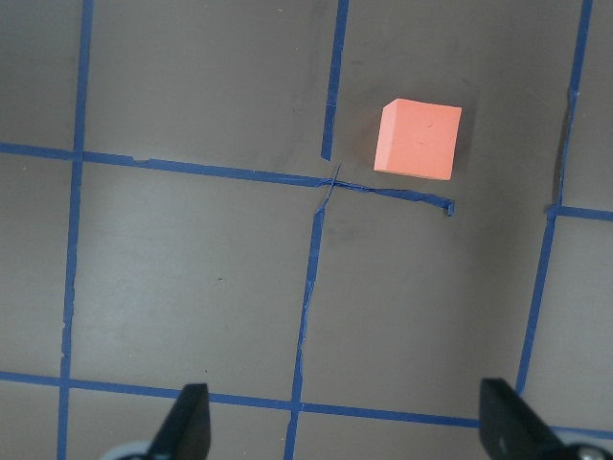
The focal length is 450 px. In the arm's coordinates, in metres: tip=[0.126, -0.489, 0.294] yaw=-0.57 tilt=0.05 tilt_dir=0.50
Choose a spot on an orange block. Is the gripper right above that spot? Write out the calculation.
Orange block: at (418, 131)
Where the gripper would land: (315, 270)
Error right in the image ≈ 0.089 m
Error up in the image ≈ 0.130 m
Image right, in the arm's axes = (cos(yaw), sin(yaw)) = (cos(-0.57), sin(-0.57)) = (0.842, -0.540)
Image up, in the arm's axes = (-sin(yaw), cos(yaw)) = (0.540, 0.842)
Move = error right × image right + error up × image up = 0.089 × (0.842, -0.540) + 0.130 × (0.540, 0.842) = (0.145, 0.061) m
Target = tip + move = (0.126, -0.489) + (0.145, 0.061) = (0.271, -0.428) m
Distance to move = √(0.145² + 0.061²) = 0.157 m
Lined up (within 0.02 m)? 0.157 ≥ 0.02, so no
